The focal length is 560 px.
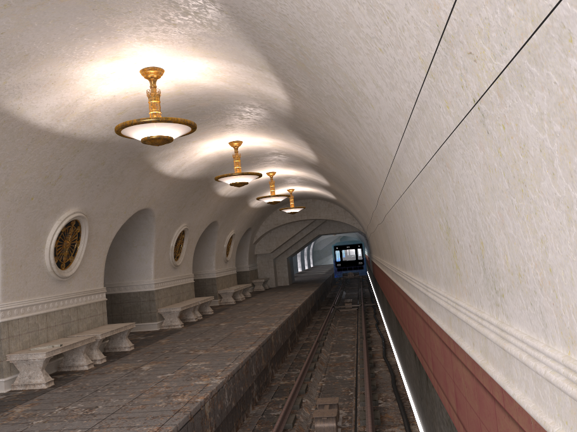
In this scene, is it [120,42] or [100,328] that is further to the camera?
[100,328]

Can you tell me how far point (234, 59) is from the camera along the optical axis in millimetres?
6232

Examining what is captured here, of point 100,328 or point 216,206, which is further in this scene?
point 216,206

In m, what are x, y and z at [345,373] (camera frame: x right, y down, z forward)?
(1.24, 3.45, 12.32)

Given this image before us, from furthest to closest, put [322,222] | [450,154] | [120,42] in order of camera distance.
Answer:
[322,222] > [120,42] > [450,154]

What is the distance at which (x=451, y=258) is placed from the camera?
10.2 ft

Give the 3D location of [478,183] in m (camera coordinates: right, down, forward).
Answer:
(0.69, -0.12, 2.07)

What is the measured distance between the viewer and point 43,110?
22.7ft

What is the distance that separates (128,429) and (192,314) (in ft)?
31.5

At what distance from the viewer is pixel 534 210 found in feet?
5.04

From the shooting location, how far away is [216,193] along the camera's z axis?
16.2 metres

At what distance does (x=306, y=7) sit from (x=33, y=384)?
6760 millimetres

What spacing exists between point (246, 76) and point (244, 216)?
1506cm

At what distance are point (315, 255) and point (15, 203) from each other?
185 ft

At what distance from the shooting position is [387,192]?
237 inches

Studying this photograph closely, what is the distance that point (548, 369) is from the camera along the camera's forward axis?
1.63 meters

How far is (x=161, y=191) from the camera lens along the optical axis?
12.5 m

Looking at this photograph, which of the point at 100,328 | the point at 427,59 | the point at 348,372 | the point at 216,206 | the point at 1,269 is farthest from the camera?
the point at 216,206

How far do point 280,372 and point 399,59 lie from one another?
1080cm

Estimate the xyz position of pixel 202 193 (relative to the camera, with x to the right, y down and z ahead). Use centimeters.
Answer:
(-232, -60, 1516)

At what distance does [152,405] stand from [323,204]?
20.0m

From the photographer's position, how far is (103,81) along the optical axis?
7.00 m

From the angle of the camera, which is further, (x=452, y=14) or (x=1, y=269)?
(x=1, y=269)
